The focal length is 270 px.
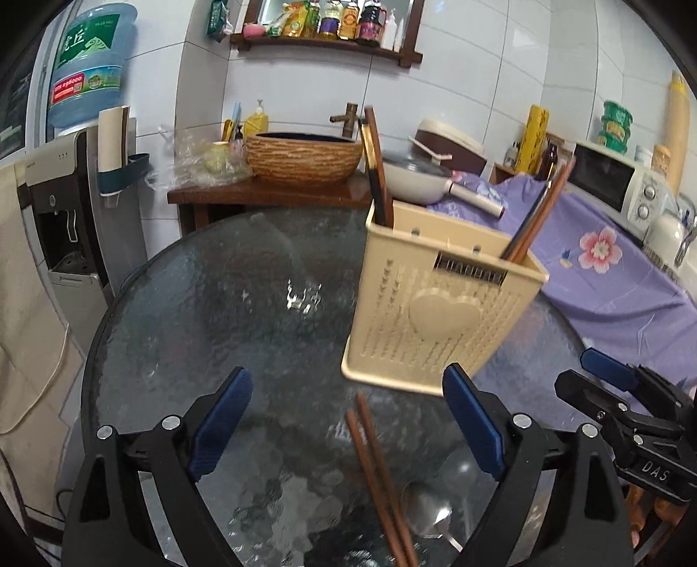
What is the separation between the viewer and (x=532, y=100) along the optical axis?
0.84 metres

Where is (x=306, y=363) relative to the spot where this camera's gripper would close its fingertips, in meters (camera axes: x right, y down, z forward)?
(-0.042, 0.036, 0.134)

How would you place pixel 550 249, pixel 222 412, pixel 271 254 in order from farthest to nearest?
pixel 550 249 > pixel 271 254 > pixel 222 412

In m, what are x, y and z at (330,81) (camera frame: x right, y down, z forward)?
(-0.069, -0.861, 0.834)

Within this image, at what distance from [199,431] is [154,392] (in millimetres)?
197

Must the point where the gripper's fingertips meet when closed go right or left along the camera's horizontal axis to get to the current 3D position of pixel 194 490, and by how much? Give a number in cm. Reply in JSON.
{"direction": "left", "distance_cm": 3.8}

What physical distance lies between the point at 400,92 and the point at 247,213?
0.87 metres

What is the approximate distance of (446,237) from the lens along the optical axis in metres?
0.22

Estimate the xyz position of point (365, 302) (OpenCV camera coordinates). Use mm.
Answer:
(13, 7, 199)

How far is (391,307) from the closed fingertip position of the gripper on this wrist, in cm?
7.8

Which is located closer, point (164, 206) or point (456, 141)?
point (164, 206)

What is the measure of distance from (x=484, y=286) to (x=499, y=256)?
7.5cm

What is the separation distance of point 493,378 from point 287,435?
0.792 ft

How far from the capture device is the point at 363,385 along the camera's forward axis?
0.25 meters

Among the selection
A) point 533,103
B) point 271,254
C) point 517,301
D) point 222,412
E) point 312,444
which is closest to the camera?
point 222,412

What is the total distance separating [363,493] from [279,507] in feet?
0.22

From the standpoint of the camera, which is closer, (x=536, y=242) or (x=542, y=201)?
(x=542, y=201)

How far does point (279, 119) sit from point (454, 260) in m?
1.09

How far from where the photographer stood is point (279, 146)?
63.1 cm

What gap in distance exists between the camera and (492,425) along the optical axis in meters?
0.07

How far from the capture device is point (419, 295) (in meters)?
0.18

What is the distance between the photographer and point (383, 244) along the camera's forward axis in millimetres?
167

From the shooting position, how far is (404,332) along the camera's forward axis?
0.682 ft

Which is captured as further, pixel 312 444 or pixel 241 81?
pixel 241 81

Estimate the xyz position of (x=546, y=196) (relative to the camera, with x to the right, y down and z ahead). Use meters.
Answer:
(0.182, -0.089, 0.183)

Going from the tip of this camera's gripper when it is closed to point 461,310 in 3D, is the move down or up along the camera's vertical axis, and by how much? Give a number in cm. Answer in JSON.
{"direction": "up", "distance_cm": 2.2}

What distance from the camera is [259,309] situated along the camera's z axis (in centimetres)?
31.7
